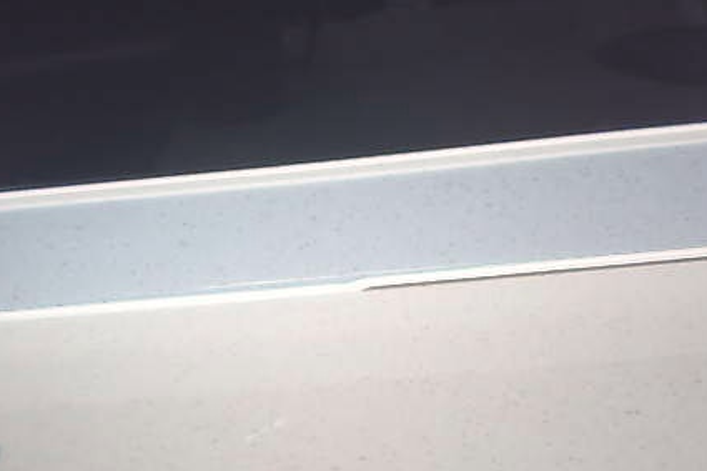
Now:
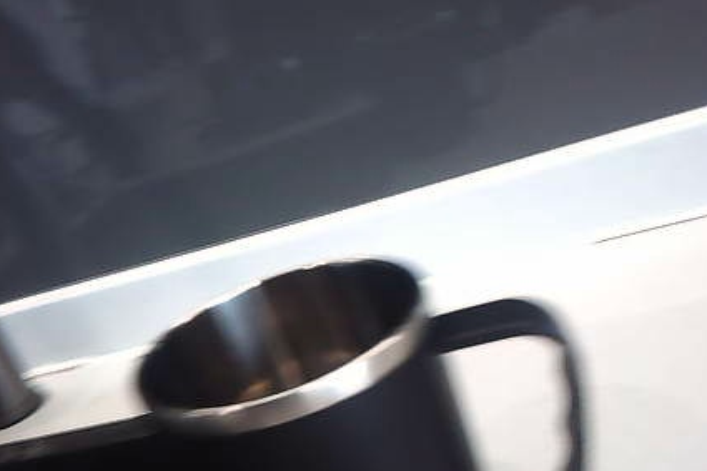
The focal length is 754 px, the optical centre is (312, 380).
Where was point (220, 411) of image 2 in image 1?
out of view
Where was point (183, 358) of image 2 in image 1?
out of view
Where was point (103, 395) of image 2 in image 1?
out of view
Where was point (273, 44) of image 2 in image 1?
out of view
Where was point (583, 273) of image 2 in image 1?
[358, 330]
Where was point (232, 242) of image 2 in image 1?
out of view
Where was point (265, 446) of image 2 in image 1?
out of view
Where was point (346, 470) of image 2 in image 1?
out of view
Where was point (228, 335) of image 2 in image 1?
out of view
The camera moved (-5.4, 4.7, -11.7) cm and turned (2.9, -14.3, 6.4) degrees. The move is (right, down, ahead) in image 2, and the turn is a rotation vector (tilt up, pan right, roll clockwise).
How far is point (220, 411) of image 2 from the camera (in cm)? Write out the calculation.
Match in image 1: out of view, so can't triangulate
Depth ≈ 17.2 cm
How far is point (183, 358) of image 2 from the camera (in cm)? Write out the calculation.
Match in image 1: out of view, so can't triangulate
Depth ≈ 21.8 cm
